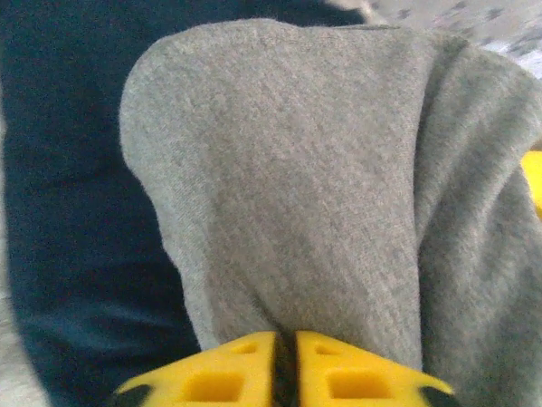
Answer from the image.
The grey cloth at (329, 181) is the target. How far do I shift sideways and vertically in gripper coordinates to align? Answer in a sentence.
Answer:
Move the gripper 12 millimeters right and 39 millimeters up.
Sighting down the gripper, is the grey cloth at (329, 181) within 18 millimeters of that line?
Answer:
no
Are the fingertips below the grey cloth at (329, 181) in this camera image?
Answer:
Yes.
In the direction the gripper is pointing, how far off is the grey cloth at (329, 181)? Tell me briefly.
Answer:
Approx. 22 millimeters.
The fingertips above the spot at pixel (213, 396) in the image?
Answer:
Yes.
